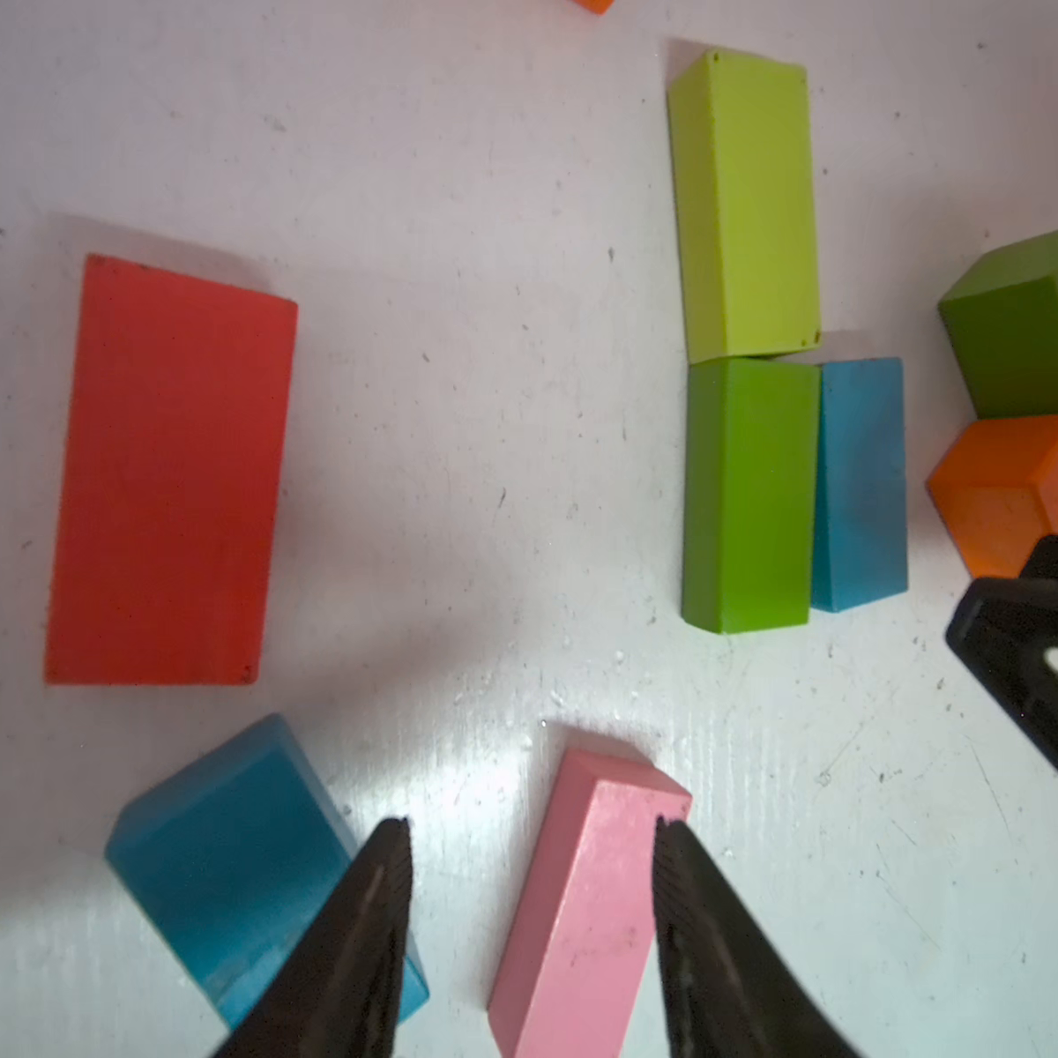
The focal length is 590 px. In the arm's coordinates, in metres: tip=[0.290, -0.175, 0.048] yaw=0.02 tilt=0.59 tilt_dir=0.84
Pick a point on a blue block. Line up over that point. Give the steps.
Blue block: at (233, 846)
Spot straight below the gripper: (455, 759)
Offset right in the image: about -0.043 m
Offset up in the image: about -0.002 m
Image right, in the arm's axes = (cos(yaw), sin(yaw)) = (cos(0.02), sin(0.02)) = (1.000, 0.020)
Image up, in the arm's axes = (-sin(yaw), cos(yaw)) = (-0.020, 1.000)
Move = offset right * image right + offset up * image up = -0.043 * (1.000, 0.020) + (-0.002) * (-0.020, 1.000) = (-0.043, -0.003) m
Goal = tip + move = (0.290, -0.175) + (-0.043, -0.003) = (0.247, -0.178) m
Length of the move = sqrt((-0.043)^2 + (-0.003)^2) = 0.043 m
Already lined up (within 0.02 m)? 0.043 >= 0.02, so no
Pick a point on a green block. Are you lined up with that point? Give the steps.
Green block: at (738, 100)
Spot straight below the gripper: (455, 759)
Offset right in the image: about 0.060 m
Offset up in the image: about 0.134 m
Image right, in the arm's axes = (cos(yaw), sin(yaw)) = (cos(0.02), sin(0.02)) = (1.000, 0.020)
Image up, in the arm's axes = (-sin(yaw), cos(yaw)) = (-0.020, 1.000)
Move = offset right * image right + offset up * image up = 0.060 * (1.000, 0.020) + 0.134 * (-0.020, 1.000) = (0.057, 0.135) m
Goal = tip + move = (0.290, -0.175) + (0.057, 0.135) = (0.347, -0.040) m
Length of the move = sqrt(0.057^2 + 0.135^2) = 0.147 m
Lined up (within 0.02 m)? 0.147 >= 0.02, so no
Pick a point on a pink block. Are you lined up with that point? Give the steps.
Pink block: at (567, 982)
Spot straight below the gripper: (455, 759)
Offset right in the image: about 0.021 m
Offset up in the image: about -0.045 m
Image right, in the arm's axes = (cos(yaw), sin(yaw)) = (cos(0.02), sin(0.02)) = (1.000, 0.020)
Image up, in the arm's axes = (-sin(yaw), cos(yaw)) = (-0.020, 1.000)
Move = offset right * image right + offset up * image up = 0.021 * (1.000, 0.020) + (-0.045) * (-0.020, 1.000) = (0.022, -0.045) m
Goal = tip + move = (0.290, -0.175) + (0.022, -0.045) = (0.312, -0.220) m
Length of the move = sqrt(0.022^2 + (-0.045)^2) = 0.050 m
Lined up (within 0.02 m)? 0.050 >= 0.02, so no
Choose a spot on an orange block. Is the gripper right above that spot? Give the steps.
Orange block: at (1020, 479)
Spot straight below the gripper: (455, 759)
Offset right in the image: about 0.153 m
Offset up in the image: about 0.057 m
Image right, in the arm's axes = (cos(yaw), sin(yaw)) = (cos(0.02), sin(0.02)) = (1.000, 0.020)
Image up, in the arm's axes = (-sin(yaw), cos(yaw)) = (-0.020, 1.000)
Move = offset right * image right + offset up * image up = 0.153 * (1.000, 0.020) + 0.057 * (-0.020, 1.000) = (0.152, 0.060) m
Goal = tip + move = (0.290, -0.175) + (0.152, 0.060) = (0.442, -0.115) m
Length of the move = sqrt(0.152^2 + 0.060^2) = 0.163 m
Lined up (within 0.02 m)? 0.163 >= 0.02, so no
